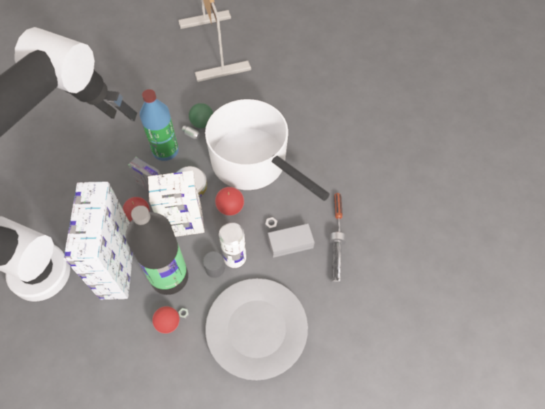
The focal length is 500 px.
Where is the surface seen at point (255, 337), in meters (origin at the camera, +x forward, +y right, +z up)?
(1.088, -0.038, -0.287)

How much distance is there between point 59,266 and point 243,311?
0.426 m

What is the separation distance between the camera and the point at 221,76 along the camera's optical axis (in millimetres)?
1453

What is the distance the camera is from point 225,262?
1.167 m

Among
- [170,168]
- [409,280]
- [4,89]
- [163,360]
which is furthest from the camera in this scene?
[170,168]

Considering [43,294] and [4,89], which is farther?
[43,294]

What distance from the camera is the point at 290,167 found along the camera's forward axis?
1.159 m

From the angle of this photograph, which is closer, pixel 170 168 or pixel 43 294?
pixel 43 294

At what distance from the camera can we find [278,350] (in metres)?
1.074

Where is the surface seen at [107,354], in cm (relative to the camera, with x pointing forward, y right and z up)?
(107.0, -35.1, -32.0)

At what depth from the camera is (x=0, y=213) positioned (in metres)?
1.231

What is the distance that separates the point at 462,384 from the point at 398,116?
2.338 feet

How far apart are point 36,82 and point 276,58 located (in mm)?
753

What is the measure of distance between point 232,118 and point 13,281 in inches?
25.39

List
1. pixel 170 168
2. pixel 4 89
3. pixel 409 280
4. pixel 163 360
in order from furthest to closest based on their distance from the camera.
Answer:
pixel 170 168, pixel 409 280, pixel 163 360, pixel 4 89

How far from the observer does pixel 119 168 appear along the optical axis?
4.264ft

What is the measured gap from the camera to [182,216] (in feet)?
3.695

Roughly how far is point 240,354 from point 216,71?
0.806 metres

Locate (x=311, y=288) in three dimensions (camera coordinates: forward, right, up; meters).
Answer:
(1.148, 0.090, -0.191)

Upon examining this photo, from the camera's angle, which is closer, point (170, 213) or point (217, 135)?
point (170, 213)

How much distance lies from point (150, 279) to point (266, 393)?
339 mm

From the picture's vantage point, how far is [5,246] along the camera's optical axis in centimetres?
94.4

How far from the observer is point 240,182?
1242 millimetres
